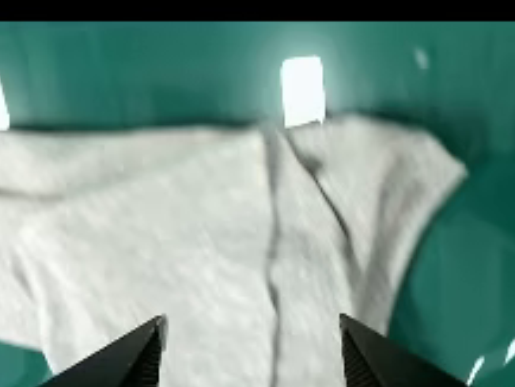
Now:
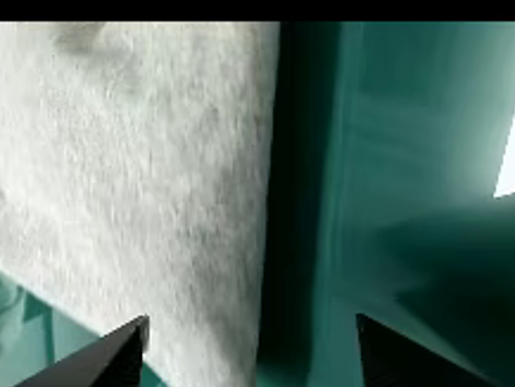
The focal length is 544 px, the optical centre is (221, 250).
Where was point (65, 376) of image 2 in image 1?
on the gripper
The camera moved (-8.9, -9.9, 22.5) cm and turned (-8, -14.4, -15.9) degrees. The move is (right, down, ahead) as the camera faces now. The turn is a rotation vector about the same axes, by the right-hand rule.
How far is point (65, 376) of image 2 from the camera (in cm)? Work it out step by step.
In image 1: it moves with the camera, so can't triangulate
Depth ≈ 12.1 cm
